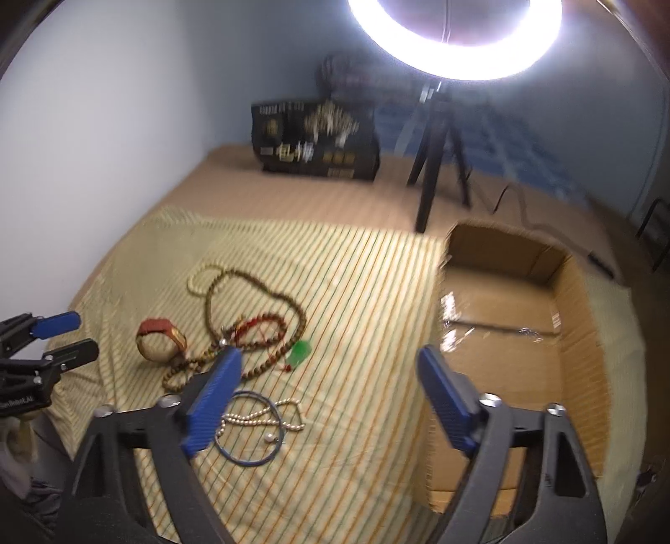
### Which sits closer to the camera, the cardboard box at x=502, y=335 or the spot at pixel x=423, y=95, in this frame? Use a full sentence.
Between the cardboard box at x=502, y=335 and the spot at pixel x=423, y=95, the one that comes first in depth is the cardboard box at x=502, y=335.

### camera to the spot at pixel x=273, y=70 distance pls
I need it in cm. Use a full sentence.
The distance between the lens and the spot at pixel x=273, y=70 is 65.0 cm.

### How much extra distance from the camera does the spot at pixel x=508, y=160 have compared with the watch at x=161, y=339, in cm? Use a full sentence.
The depth of the spot at pixel x=508, y=160 exceeds that of the watch at x=161, y=339 by 26.1 cm.

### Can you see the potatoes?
No

